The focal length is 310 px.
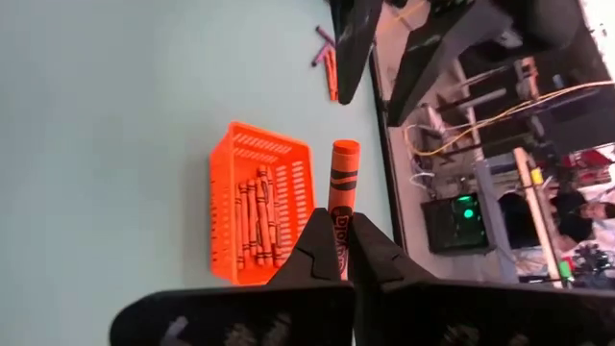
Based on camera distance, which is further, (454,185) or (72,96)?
(454,185)

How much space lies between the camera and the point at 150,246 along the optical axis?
0.258 metres

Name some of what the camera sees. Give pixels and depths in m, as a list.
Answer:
- orange crayon (343, 183): 0.097 m

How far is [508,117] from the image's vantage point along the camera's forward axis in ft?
9.690

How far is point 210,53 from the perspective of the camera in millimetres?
361

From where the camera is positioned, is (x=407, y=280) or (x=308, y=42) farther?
(x=308, y=42)

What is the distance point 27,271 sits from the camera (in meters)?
0.197

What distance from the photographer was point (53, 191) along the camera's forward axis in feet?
0.715

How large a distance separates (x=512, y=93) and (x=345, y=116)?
10.862ft

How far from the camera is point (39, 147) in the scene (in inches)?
8.59

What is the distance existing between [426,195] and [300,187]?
2.900 m

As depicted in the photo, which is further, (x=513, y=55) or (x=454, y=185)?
(x=454, y=185)

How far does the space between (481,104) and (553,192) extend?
1153 mm

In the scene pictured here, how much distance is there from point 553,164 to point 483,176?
556mm

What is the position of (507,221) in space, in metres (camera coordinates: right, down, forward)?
(1.687, 0.409, 2.660)

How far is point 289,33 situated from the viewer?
1.621ft

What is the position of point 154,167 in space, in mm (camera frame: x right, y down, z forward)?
(-142, -6, 277)

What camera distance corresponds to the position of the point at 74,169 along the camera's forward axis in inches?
9.08
